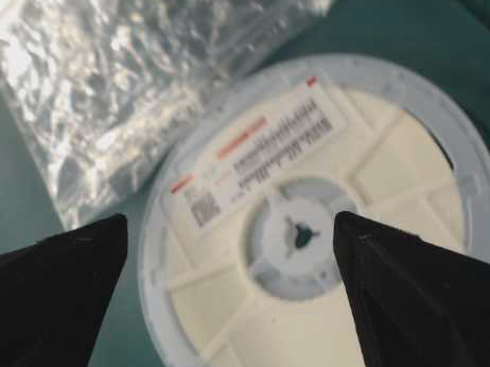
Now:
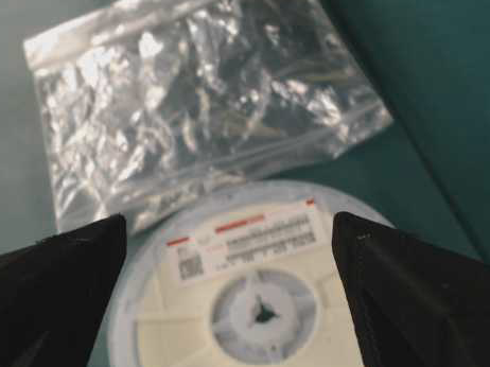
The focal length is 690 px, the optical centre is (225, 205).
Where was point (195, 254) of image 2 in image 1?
[204, 191]
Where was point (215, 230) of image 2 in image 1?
[218, 156]
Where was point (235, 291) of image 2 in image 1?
[262, 219]
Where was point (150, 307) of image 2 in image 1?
[177, 269]
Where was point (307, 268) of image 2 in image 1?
[332, 165]
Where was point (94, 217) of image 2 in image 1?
[90, 191]
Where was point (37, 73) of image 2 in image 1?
out of view
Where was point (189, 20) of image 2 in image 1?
out of view
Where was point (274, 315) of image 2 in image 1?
[312, 234]
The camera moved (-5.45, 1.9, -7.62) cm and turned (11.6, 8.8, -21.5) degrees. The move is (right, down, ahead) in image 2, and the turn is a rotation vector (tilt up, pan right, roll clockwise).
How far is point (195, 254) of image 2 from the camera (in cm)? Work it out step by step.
Same point in image 1: (204, 191)
Lens distortion: small
With the camera's turn undone = (204, 191) rotated by (-11.6, -8.8, 21.5) degrees = (78, 303)
Shift in x = 78 - 195 = -117 px
Pixels from centre = 78 - 225 = -147 px
Depth = (focal length · move right - pixels from centre · move ahead) / shift = (690 · (-5.45) - (-147) · (-7.62)) / (-117) = (-3760.5 - 1120.14) / (-117) = -4880.64 / (-117) = 41.7 cm
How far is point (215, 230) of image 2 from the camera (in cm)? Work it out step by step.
Same point in image 1: (218, 156)
Lens distortion: small
With the camera's turn undone = (218, 156) rotated by (-11.6, -8.8, 21.5) degrees = (105, 274)
Shift in x = 105 - 215 = -110 px
Pixels from centre = 105 - 225 = -120 px
Depth = (focal length · move right - pixels from centre · move ahead) / shift = (690 · (-5.45) - (-120) · (-7.62)) / (-110) = (-3760.5 - 914.4) / (-110) = -4674.9 / (-110) = 42.5 cm
